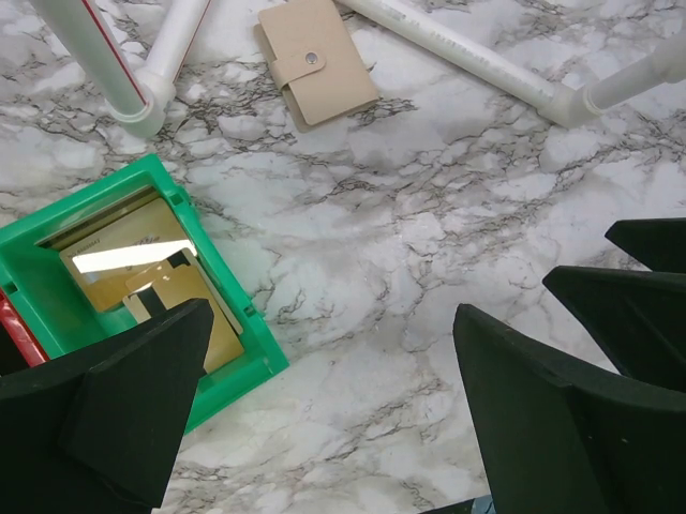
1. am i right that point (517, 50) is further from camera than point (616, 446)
Yes.
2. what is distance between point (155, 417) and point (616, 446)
Somewhere around 10.1 centimetres.
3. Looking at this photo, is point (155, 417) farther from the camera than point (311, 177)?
No.
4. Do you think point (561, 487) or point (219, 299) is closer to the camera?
Point (561, 487) is the nearer one.
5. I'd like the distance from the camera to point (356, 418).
The camera is 37.5 centimetres from point (356, 418).
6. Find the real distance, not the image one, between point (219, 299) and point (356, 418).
approx 16.0 centimetres
